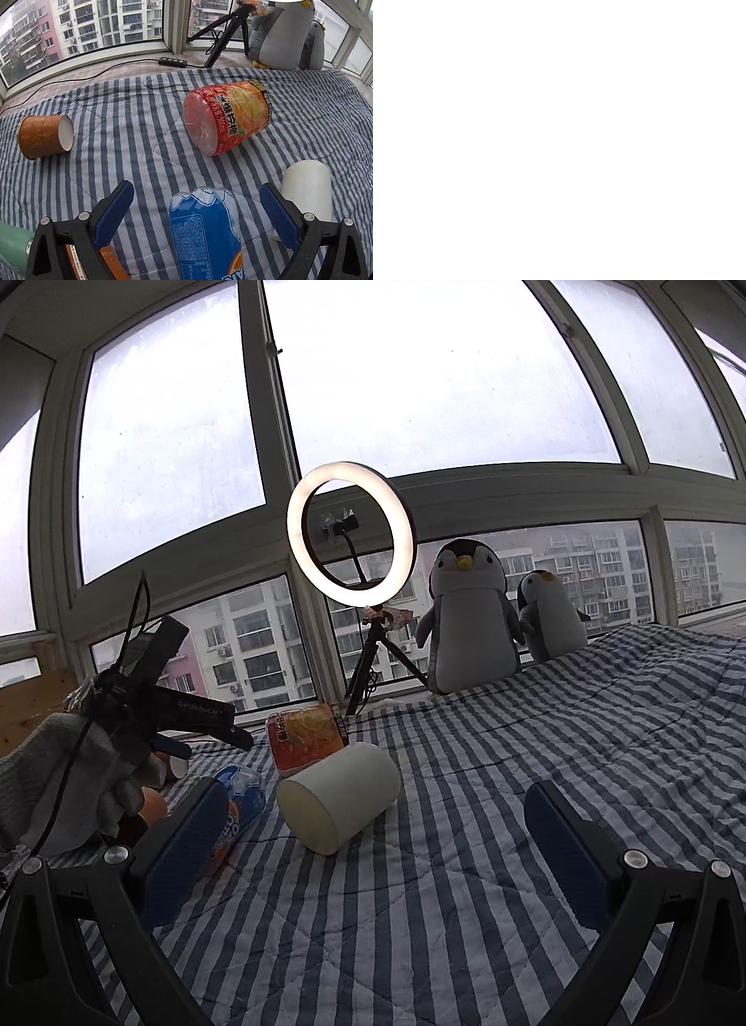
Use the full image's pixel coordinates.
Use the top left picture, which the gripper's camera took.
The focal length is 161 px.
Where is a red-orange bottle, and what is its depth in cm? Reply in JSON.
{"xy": [227, 116], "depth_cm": 15.3}
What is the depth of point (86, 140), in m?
0.20
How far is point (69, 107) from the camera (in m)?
0.23
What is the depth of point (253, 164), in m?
0.21
